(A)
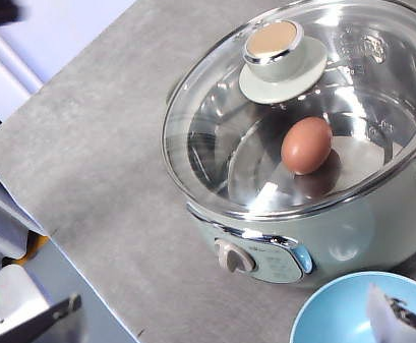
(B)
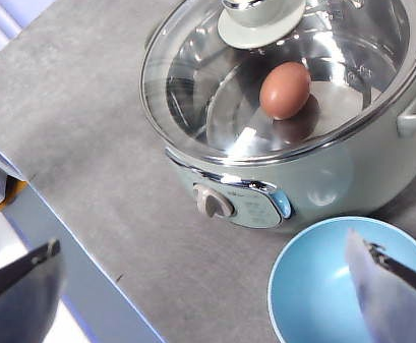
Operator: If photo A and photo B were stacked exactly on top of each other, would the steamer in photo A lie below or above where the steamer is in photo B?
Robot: Below.
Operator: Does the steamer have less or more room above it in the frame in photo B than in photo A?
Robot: Less.
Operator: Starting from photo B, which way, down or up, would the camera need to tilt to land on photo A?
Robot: Up.
